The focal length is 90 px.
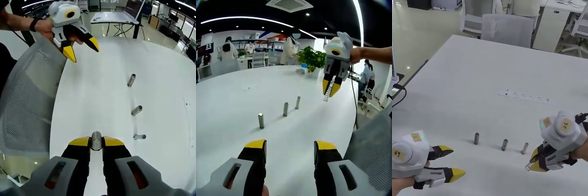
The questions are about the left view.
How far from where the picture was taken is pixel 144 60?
36.0 centimetres

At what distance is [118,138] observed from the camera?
0.226 metres

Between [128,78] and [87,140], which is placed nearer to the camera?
[87,140]

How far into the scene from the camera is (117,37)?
46.4 centimetres

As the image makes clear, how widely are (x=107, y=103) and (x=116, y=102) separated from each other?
30 millimetres

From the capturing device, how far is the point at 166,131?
21.8 centimetres

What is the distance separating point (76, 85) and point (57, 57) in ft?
0.611

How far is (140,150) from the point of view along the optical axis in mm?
204

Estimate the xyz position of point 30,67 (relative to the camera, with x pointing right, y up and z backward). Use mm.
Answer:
(-250, 114, -235)

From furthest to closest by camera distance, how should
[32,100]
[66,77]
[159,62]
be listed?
[159,62] > [66,77] > [32,100]

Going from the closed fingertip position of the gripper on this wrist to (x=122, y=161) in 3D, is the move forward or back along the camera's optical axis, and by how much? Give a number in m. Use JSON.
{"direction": "back", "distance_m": 0.072}

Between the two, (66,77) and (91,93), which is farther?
(66,77)

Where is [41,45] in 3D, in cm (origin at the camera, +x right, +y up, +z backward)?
(-23.4, 22.1, -25.6)

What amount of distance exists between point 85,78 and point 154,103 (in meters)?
0.272

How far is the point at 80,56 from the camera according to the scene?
0.380m

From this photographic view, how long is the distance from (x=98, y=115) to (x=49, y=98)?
221 millimetres

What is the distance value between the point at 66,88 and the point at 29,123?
188 millimetres

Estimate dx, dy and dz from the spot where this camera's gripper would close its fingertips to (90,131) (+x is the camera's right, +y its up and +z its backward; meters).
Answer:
(-0.021, -0.033, -0.113)

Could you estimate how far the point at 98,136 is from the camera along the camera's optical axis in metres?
0.116

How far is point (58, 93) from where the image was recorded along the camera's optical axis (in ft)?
0.973

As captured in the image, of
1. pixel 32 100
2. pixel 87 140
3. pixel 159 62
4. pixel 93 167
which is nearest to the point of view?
pixel 87 140

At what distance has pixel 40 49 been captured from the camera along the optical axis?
0.259 m

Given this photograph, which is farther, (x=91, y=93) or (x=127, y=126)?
(x=91, y=93)

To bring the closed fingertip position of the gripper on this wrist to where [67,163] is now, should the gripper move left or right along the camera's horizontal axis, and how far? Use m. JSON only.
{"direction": "left", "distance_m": 0.023}

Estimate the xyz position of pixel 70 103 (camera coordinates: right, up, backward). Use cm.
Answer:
(-9.1, -1.8, -27.7)

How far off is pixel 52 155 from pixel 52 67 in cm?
34.5

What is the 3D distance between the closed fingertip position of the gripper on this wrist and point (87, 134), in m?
0.120
